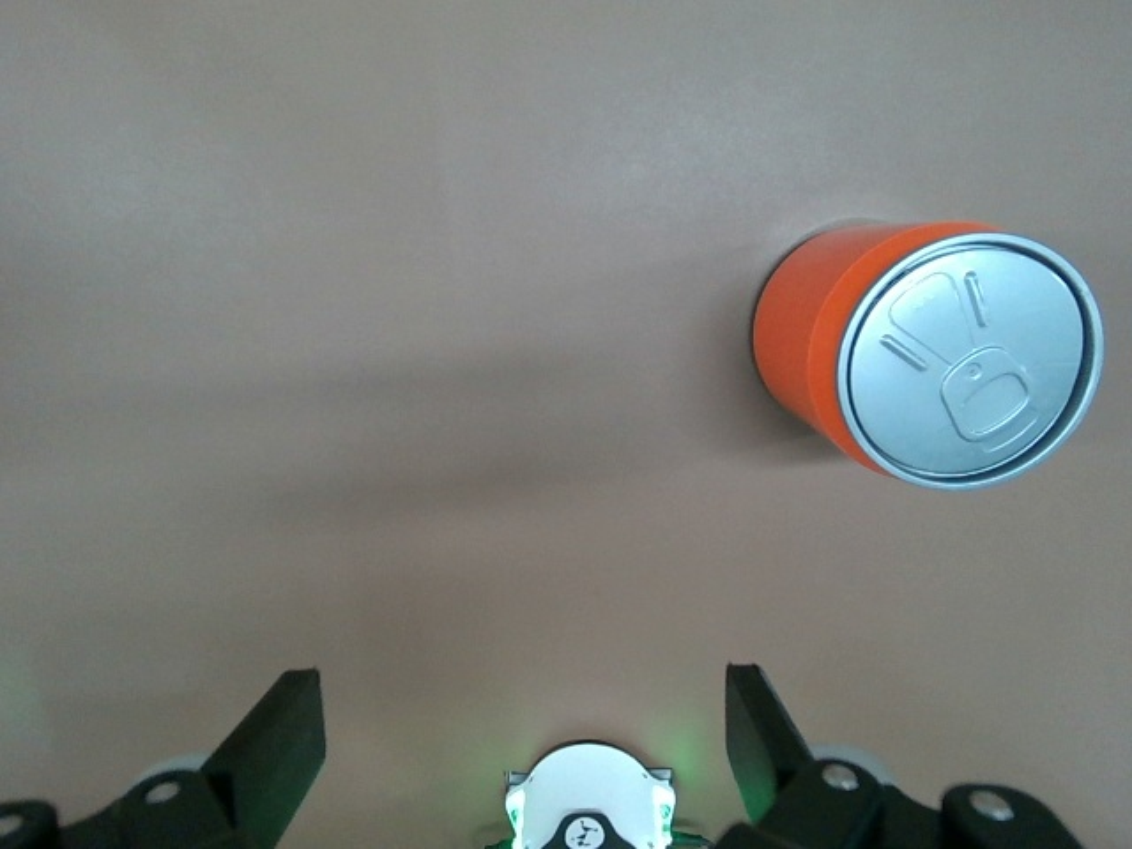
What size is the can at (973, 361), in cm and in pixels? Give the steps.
Physical size: about 24.5 cm
Edges: (763, 291), (1090, 401)
Size in pixels = sqrt((1090 - 763)^2 + (401 - 291)^2) = 345 px
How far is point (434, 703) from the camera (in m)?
0.734
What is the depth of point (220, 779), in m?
0.114
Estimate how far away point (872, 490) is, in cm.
65.6
